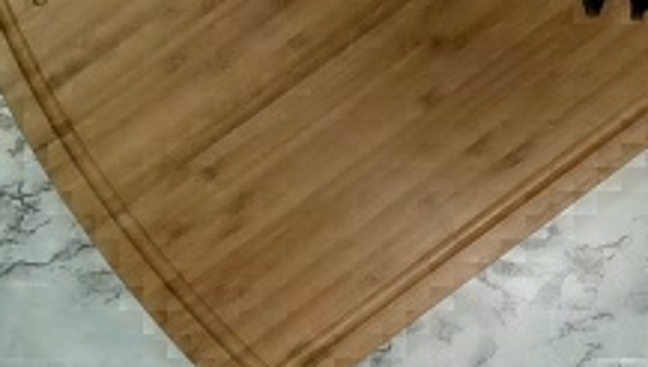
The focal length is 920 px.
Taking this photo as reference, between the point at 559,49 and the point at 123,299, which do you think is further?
the point at 123,299

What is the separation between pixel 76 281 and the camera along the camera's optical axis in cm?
51.3

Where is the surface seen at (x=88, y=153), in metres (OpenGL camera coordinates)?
(-0.122, 0.016, -0.507)

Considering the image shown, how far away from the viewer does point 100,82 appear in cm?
50.7

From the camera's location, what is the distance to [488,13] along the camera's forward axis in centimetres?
47.1

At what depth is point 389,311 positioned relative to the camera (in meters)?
0.480

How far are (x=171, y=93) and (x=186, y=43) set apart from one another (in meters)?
0.028

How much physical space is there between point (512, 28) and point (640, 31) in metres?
0.066

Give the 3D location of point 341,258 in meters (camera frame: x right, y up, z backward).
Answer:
(0.009, -0.039, -0.482)

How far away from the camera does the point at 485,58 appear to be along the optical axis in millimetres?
471

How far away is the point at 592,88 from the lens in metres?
0.461

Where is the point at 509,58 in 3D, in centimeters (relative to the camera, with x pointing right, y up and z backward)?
(9.5, 6.5, -46.9)

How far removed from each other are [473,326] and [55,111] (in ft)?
0.813

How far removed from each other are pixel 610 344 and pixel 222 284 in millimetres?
205

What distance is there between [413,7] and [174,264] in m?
0.183

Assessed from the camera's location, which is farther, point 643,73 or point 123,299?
point 123,299

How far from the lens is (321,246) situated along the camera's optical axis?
48.4 centimetres

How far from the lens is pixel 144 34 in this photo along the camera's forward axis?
19.84 inches

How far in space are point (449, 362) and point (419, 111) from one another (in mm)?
133

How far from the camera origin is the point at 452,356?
0.485 meters
